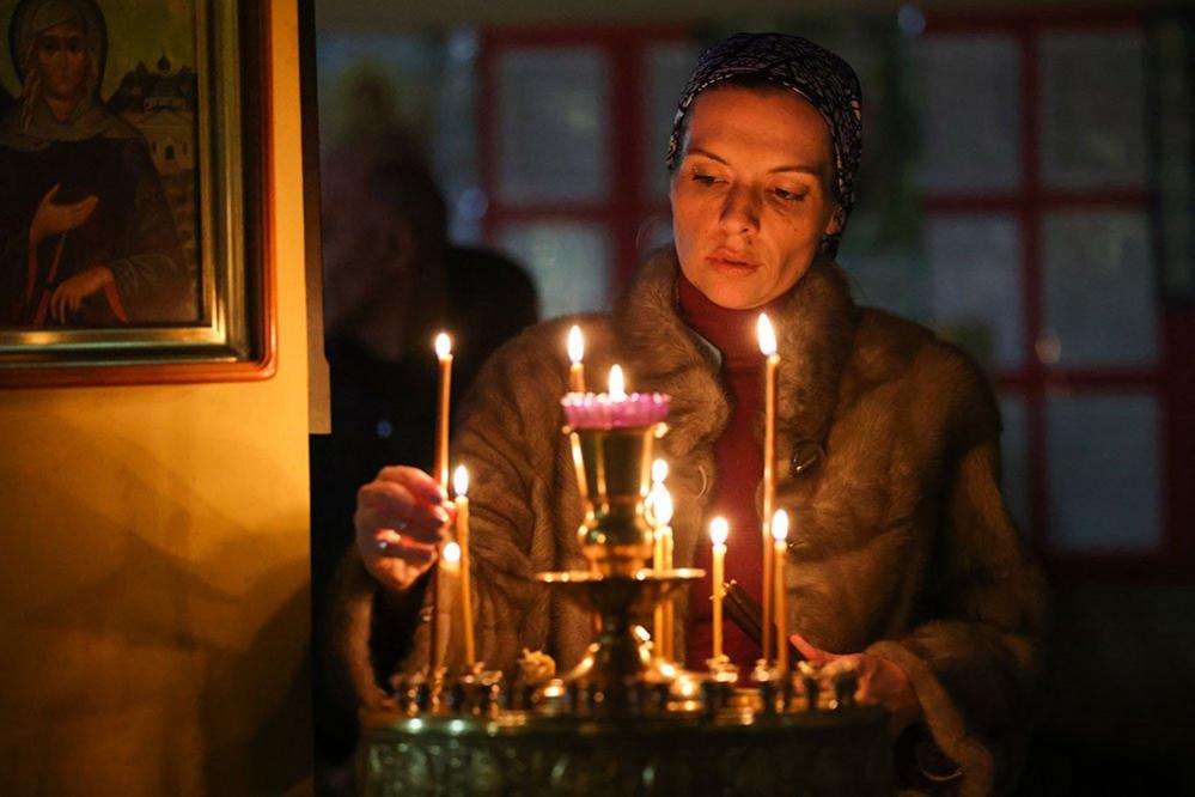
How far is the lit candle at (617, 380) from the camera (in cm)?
529.7
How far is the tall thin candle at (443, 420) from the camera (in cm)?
529.3
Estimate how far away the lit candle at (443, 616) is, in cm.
562.1
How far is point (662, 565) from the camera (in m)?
5.488
